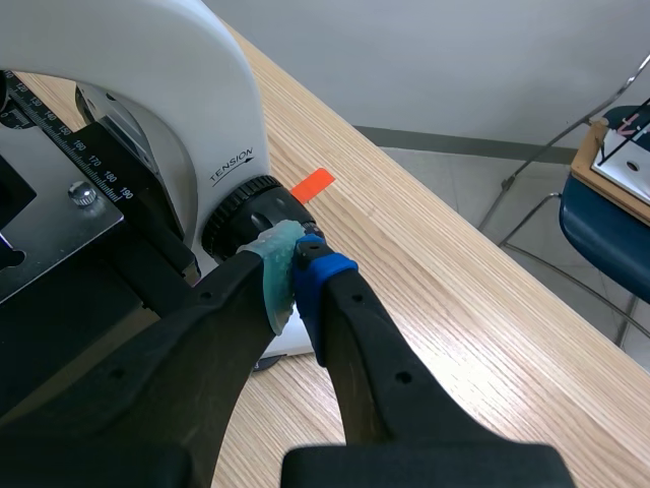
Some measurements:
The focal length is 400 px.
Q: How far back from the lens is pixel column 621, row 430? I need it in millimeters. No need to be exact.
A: Approximately 332 millimetres.
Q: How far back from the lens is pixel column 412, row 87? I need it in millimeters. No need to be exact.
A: Approximately 1174 millimetres.
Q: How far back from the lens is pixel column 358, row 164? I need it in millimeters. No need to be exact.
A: Approximately 419 millimetres.
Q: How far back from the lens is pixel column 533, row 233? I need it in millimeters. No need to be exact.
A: Approximately 1375 millimetres.
